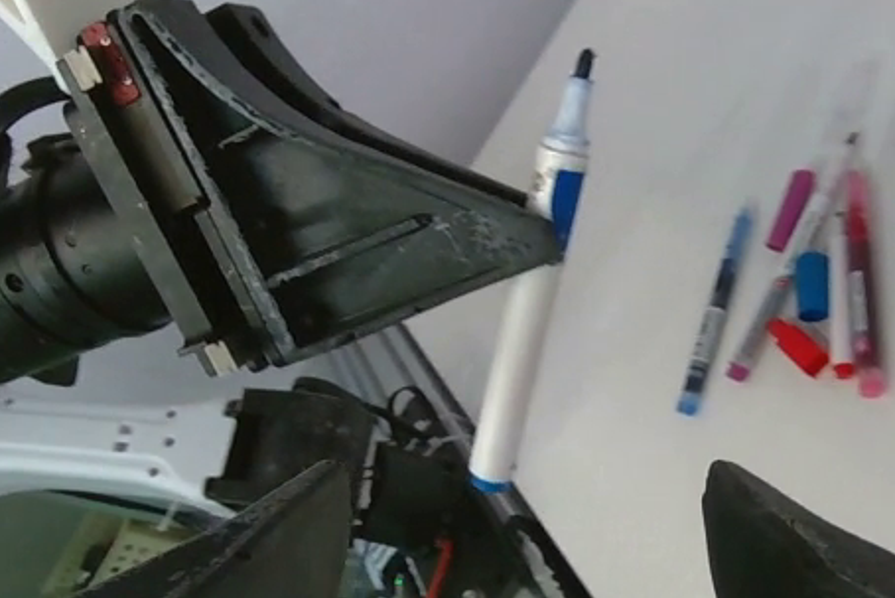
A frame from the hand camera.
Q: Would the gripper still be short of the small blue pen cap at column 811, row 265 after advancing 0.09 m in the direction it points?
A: yes
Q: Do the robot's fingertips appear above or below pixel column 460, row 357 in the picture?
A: In the picture, the robot's fingertips are below pixel column 460, row 357.
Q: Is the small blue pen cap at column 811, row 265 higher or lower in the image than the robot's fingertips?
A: In the image, the small blue pen cap at column 811, row 265 appears higher than the robot's fingertips.
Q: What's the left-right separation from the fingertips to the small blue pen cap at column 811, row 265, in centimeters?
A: For the small blue pen cap at column 811, row 265: 13.4 cm right.
